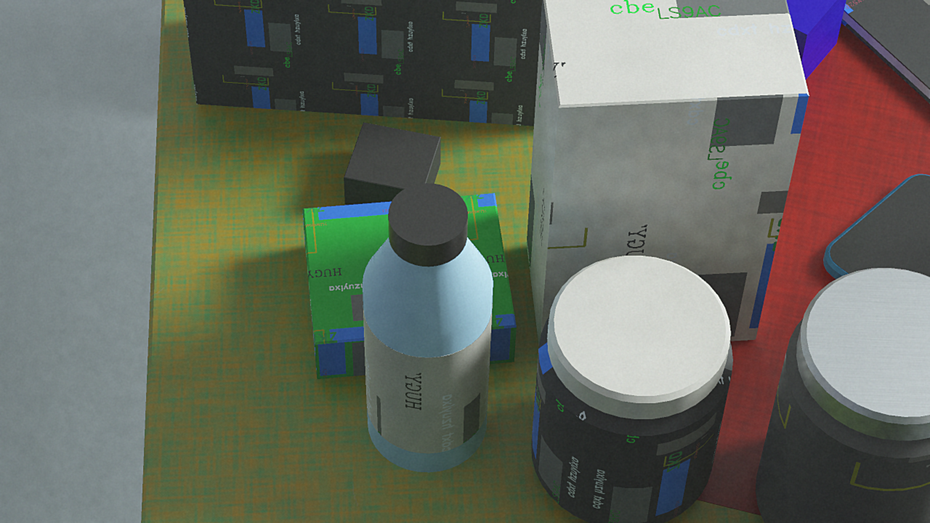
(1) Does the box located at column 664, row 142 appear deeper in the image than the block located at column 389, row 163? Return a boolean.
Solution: false
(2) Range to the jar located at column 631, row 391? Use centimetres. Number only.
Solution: 79.2
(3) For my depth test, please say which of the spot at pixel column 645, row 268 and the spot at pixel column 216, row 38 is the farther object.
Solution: spot at pixel column 216, row 38
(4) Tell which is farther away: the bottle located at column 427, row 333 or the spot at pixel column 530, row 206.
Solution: spot at pixel column 530, row 206
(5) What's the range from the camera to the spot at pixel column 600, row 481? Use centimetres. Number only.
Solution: 83.4
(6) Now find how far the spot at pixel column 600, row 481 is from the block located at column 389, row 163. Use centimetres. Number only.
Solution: 20.2
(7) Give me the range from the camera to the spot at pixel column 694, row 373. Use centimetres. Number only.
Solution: 79.8
